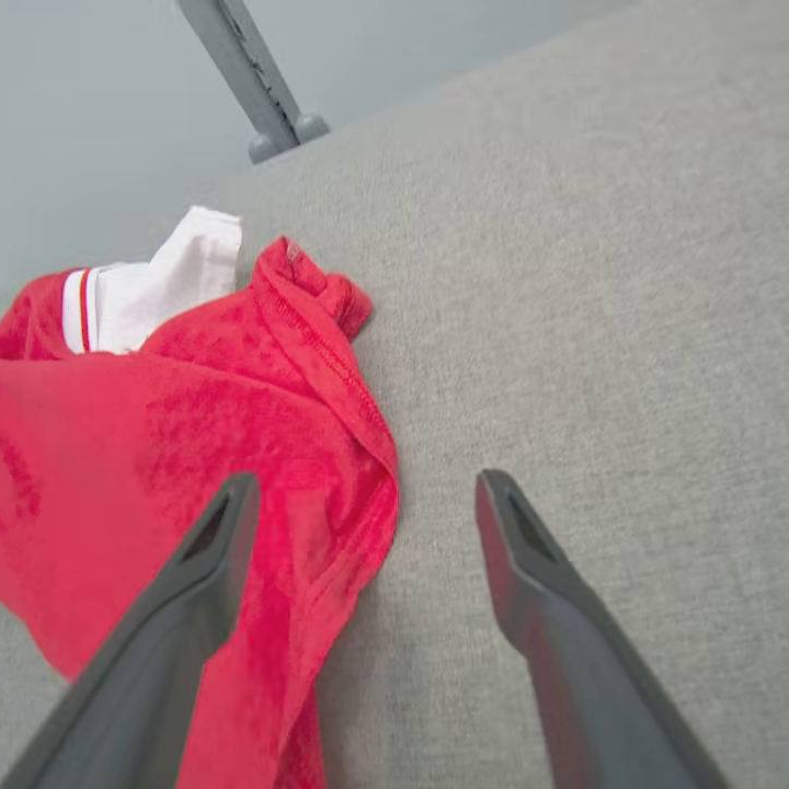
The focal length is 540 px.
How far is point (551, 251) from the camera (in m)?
0.239
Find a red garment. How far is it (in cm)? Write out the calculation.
Location: (64, 456)
Endpoints: (56, 666), (360, 291)
Size in the image = √((360 - 56)² + (666 - 291)²) = 483 px
Physical size ≈ 20.5 cm
Distance = focal length · physical size / size in the image = 540 · 20.5 / 483 = 22.9 cm
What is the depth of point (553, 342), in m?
0.217
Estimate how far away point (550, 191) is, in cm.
25.9
